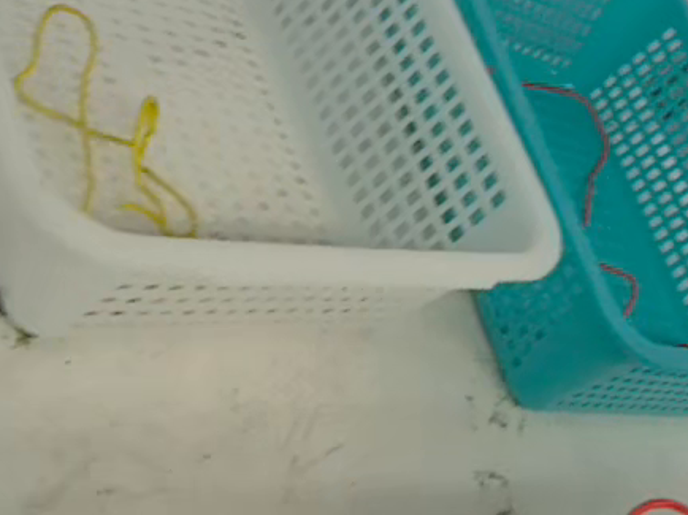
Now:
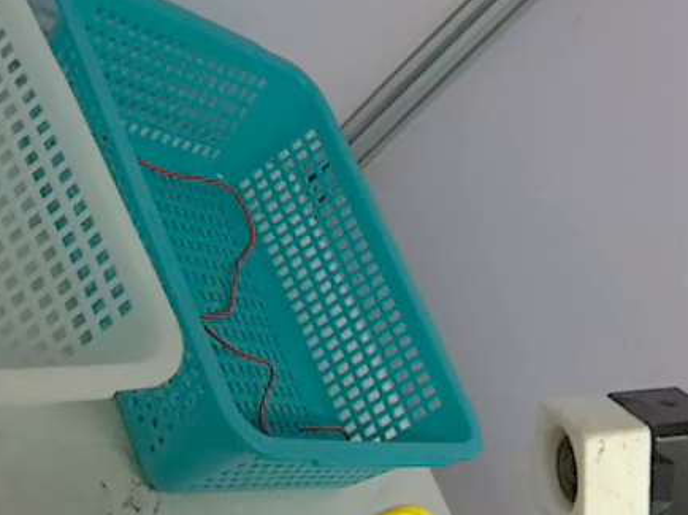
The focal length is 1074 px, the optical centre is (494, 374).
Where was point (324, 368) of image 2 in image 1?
[684, 287]
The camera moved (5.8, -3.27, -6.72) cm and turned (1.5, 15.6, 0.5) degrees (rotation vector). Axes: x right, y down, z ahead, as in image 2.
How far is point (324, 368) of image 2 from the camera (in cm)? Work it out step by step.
Match in image 1: (684, 287)
Lens distortion: small
With the camera's turn undone = (684, 287) rotated by (-1.5, -15.6, -0.5) degrees = (389, 316)
Shift in x = 389 - 324 = 65 px
Pixels from centre = 389 - 494 = -105 px
Depth = (focal length × move right - pixels from centre × move ahead) / shift = (1074 × 5.8 - (-105) × (-6.72)) / 65 = (6229.2 - 705.6) / 65 = 5523.6 / 65 = 85.0 cm
